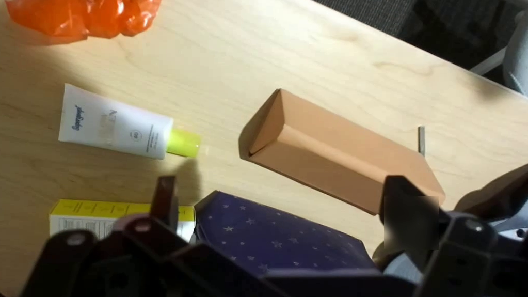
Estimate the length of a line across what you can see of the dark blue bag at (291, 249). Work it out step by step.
Physical size ≈ 14.3 cm
Edge pixels: (196, 219), (352, 269)
Apparent size = sqrt((352 - 196)^2 + (269 - 219)^2) = 164 px
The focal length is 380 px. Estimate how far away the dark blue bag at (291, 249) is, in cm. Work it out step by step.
Distance from the camera = focal length * physical size / apparent size = 380 * 14.3 / 164 = 33.1 cm
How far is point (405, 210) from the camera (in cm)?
14.2
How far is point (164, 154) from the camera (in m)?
0.338
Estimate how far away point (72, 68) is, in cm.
33.2
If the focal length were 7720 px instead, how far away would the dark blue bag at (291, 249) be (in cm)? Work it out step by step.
Distance from the camera = focal length * physical size / apparent size = 7720 * 14.3 / 164 = 673.1 cm
